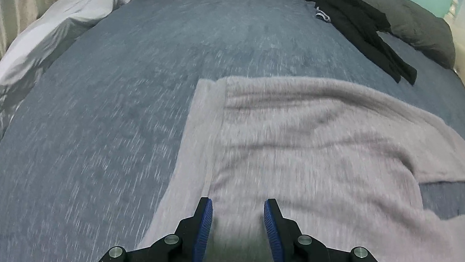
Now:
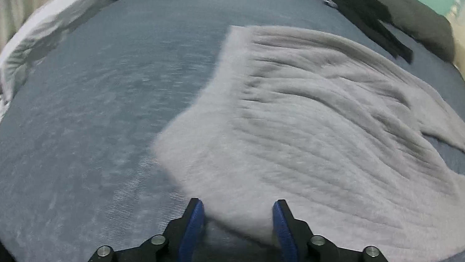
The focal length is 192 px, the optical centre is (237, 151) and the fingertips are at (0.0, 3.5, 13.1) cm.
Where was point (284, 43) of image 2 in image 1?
[264, 103]
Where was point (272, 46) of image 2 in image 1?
[251, 110]
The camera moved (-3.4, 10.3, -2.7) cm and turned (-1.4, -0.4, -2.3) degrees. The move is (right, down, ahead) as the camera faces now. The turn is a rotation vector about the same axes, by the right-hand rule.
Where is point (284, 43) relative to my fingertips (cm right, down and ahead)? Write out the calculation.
In image 1: (264, 103)
Lens distortion: too large to triangulate
Estimated depth ~ 25.8 cm
Right of the camera ~ 7.3 cm
Down from the camera ~ -16.9 cm
Offset = (right, down, depth) - fingertips = (7.3, -16.9, 25.8) - (0.0, 3.5, 13.1) = (7.3, -20.4, 12.7) cm
Would the fingertips close on that exact spot? no
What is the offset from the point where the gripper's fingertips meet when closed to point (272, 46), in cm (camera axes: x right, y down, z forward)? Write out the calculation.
In image 1: (251, 110)
Lens distortion: too large to triangulate
Estimated depth ~ 25.5 cm
Right of the camera ~ 5.4 cm
Down from the camera ~ -15.8 cm
Offset = (right, down, depth) - fingertips = (5.4, -15.8, 25.5) - (0.0, 3.5, 13.1) = (5.4, -19.3, 12.4) cm
Would the fingertips close on that exact spot? no
